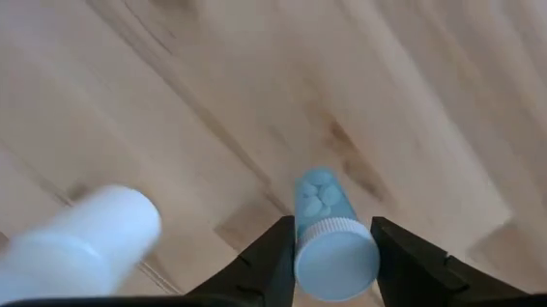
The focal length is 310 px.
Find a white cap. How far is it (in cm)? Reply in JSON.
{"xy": [331, 256], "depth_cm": 9.2}
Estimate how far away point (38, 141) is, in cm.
15.2
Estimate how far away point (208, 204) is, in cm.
16.5
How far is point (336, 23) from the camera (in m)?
0.139
